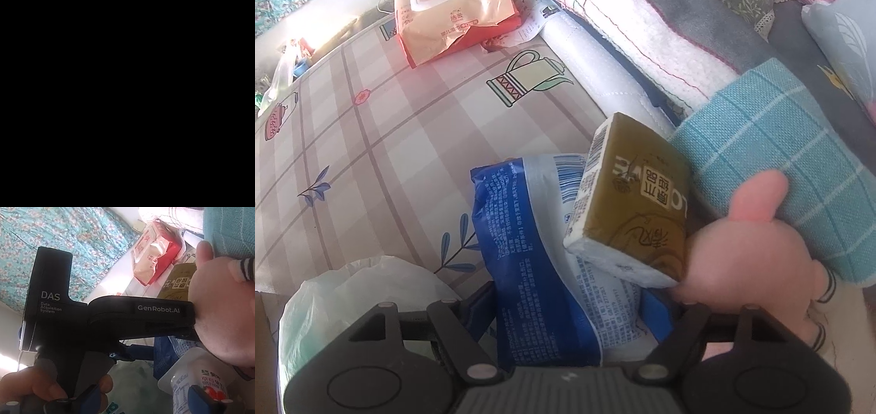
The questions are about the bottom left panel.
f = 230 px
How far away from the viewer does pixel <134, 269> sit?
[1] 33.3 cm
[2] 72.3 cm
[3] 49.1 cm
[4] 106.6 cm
3
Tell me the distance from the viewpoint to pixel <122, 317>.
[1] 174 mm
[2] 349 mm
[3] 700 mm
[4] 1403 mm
1
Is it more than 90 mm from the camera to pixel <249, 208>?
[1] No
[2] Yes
2
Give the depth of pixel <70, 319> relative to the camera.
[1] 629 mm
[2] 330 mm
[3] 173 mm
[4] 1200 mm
3
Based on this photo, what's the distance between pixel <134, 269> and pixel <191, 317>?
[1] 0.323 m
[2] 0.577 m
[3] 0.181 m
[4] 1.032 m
1
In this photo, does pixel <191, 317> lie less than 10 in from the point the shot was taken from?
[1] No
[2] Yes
2
